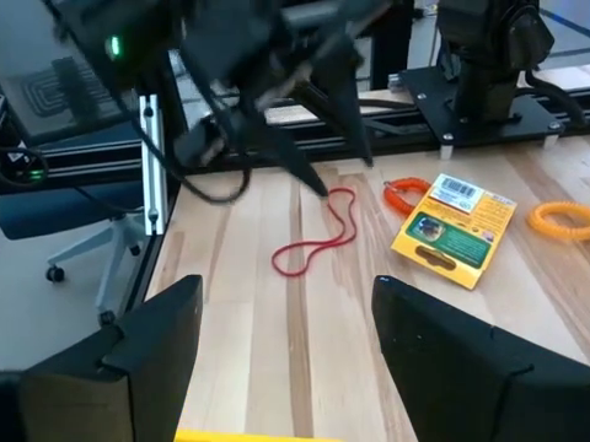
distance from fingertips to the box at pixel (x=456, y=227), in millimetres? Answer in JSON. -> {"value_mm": 284}
